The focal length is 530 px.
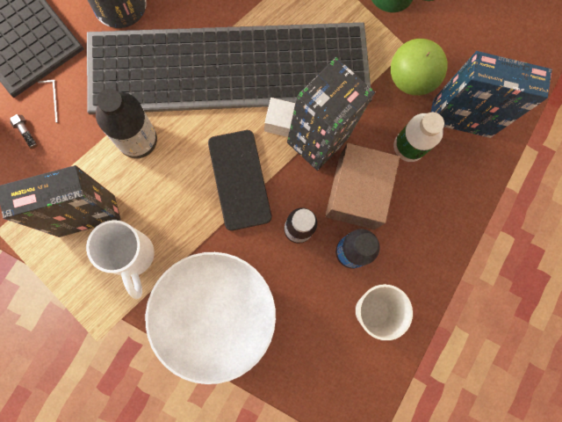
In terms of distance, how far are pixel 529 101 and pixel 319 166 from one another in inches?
11.57

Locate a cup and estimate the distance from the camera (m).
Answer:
[385,312], 0.784 m

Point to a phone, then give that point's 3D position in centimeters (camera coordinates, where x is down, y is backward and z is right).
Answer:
[239, 180], at (-4.5, -80.0, -6.3)

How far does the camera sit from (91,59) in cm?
81.4

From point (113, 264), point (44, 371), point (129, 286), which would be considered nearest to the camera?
point (129, 286)

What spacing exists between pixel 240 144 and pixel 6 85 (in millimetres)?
361

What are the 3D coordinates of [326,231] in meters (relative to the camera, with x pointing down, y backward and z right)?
(0.031, -0.804, 0.068)

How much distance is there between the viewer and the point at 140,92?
0.806m

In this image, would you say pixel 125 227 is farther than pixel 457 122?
No

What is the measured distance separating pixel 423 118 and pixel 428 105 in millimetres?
133

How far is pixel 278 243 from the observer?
2.615 ft

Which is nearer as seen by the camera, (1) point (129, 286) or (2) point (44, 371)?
(1) point (129, 286)

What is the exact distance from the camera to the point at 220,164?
2.634ft

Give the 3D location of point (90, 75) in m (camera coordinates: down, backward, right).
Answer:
(-0.206, -0.810, -0.290)

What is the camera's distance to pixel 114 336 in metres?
1.560

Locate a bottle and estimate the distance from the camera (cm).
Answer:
[419, 136], 74.4 cm

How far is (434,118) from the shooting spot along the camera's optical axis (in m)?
0.727

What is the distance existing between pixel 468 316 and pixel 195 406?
2.814 ft

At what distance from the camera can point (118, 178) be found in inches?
31.47

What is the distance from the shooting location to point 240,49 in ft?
2.710
